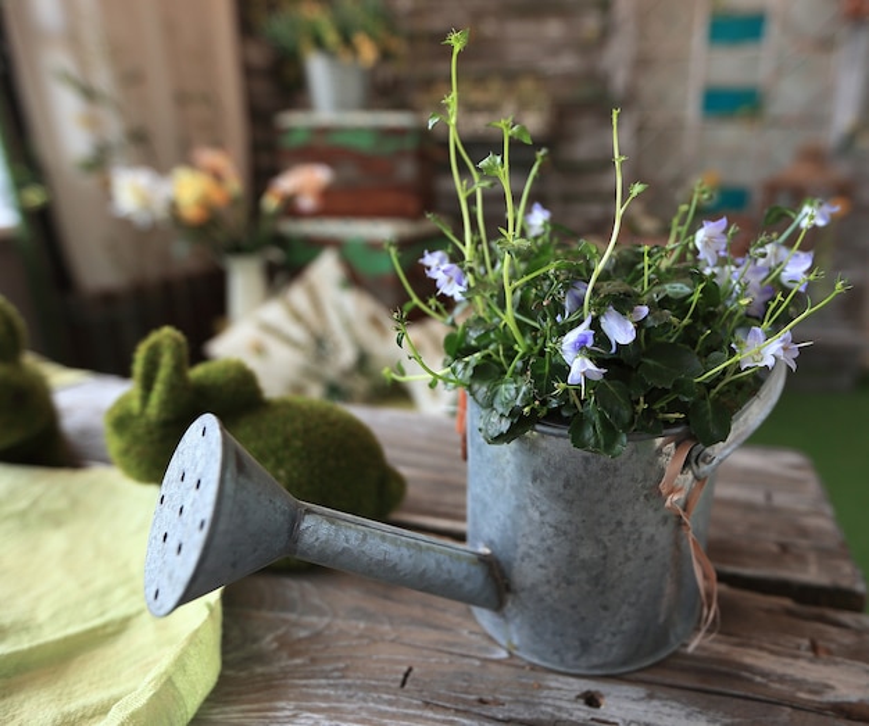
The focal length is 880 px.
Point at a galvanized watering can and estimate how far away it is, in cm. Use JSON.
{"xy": [517, 558], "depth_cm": 44.5}
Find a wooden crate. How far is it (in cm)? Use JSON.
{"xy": [363, 160], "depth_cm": 155.9}
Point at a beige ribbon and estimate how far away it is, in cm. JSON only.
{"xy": [694, 544], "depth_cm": 44.5}
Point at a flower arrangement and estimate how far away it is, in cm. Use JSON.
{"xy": [608, 306], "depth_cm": 38.8}
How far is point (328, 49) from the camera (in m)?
1.555
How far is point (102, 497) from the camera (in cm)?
56.7
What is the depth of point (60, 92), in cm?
131.7
